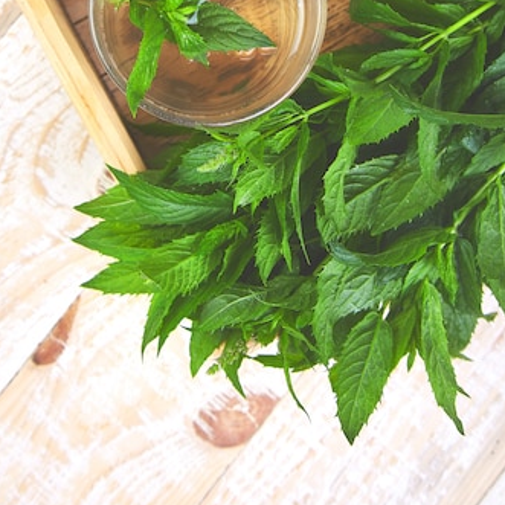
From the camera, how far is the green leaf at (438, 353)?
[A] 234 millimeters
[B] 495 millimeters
B

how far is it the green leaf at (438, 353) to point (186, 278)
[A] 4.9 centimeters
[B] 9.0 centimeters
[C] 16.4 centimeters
B

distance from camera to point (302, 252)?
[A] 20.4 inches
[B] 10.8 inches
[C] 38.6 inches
A

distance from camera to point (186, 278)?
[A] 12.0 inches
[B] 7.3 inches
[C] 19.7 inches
C

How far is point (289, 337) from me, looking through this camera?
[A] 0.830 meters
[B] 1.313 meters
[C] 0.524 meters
C

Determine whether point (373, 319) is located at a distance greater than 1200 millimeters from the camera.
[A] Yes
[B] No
B

